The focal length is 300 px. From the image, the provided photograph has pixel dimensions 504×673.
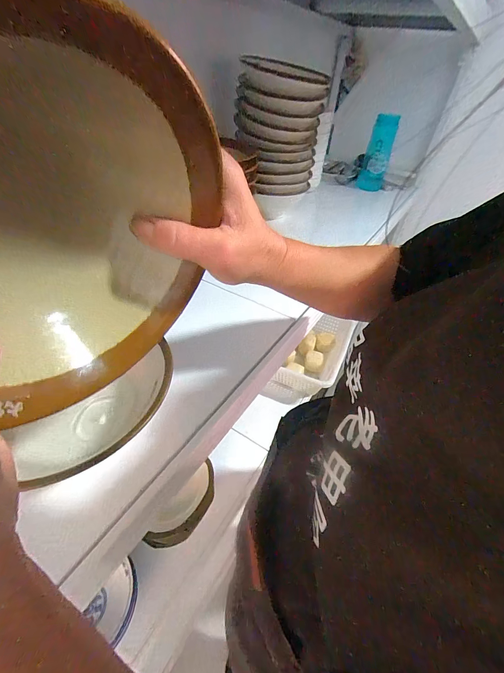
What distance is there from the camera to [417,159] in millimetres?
1007

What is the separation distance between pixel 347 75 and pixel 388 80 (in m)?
0.16

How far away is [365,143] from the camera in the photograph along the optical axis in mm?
1235

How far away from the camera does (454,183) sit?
106.7cm

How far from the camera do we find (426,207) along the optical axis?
3.616 feet

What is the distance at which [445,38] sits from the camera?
96.9cm

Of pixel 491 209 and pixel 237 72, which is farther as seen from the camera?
pixel 237 72

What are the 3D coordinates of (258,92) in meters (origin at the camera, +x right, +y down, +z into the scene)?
(0.011, -0.455, 0.562)

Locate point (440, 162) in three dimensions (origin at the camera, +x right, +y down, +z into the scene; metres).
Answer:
(0.645, -0.594, 1.029)

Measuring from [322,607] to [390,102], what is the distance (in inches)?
58.79

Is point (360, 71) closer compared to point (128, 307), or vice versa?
point (128, 307)

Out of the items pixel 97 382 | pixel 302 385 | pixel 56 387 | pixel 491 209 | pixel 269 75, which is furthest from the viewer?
pixel 302 385

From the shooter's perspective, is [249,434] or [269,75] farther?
[249,434]

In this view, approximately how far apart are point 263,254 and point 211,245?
48 mm

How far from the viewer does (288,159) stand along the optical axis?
0.64m

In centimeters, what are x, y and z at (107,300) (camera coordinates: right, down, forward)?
(-10.0, -2.5, 20.8)

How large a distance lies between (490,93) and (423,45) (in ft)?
0.91

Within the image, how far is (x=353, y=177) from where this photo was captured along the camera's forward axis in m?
1.03

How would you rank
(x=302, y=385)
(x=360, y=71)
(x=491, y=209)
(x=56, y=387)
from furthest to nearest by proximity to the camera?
(x=360, y=71) > (x=302, y=385) > (x=491, y=209) > (x=56, y=387)

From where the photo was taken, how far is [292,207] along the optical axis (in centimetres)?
79.0

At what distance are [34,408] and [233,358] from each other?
248 millimetres

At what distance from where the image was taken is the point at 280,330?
1.456 ft

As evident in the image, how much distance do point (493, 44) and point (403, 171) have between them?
376 millimetres
